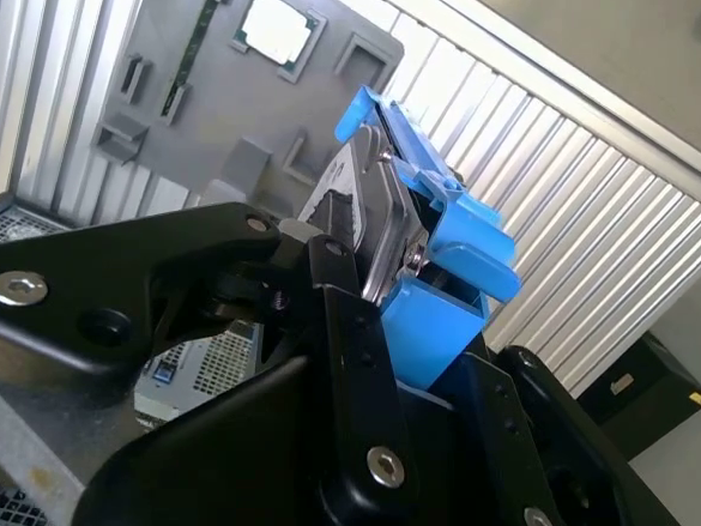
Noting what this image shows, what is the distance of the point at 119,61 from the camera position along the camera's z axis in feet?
1.39

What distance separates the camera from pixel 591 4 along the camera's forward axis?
45.66 inches

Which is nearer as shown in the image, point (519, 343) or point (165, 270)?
point (165, 270)

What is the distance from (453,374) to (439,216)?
4.0 centimetres

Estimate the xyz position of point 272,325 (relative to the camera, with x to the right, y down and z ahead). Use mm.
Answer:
(-18, 15, 111)

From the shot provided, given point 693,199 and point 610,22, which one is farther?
point 610,22

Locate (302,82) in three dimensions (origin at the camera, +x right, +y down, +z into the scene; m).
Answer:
(-0.044, -0.165, 0.429)

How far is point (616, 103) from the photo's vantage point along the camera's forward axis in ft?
1.48

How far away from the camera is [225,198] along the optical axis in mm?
332

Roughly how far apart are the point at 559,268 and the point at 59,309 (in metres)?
0.54

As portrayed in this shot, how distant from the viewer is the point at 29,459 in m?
0.06

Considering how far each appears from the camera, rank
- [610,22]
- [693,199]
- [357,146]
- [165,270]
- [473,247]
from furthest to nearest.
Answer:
[610,22]
[693,199]
[357,146]
[473,247]
[165,270]

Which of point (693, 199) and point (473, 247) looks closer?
point (473, 247)

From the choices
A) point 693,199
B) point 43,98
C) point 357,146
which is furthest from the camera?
point 693,199

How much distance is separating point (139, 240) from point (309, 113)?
15.01 inches

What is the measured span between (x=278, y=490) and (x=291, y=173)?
414 mm

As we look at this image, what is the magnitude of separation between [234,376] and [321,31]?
1.071ft

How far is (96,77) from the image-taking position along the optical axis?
1.415 feet

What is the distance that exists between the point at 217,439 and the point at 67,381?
21mm

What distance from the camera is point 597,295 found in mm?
547

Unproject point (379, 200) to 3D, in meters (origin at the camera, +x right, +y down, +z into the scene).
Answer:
(0.008, -0.018, 0.134)

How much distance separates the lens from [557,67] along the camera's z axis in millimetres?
431

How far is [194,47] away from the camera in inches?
16.14
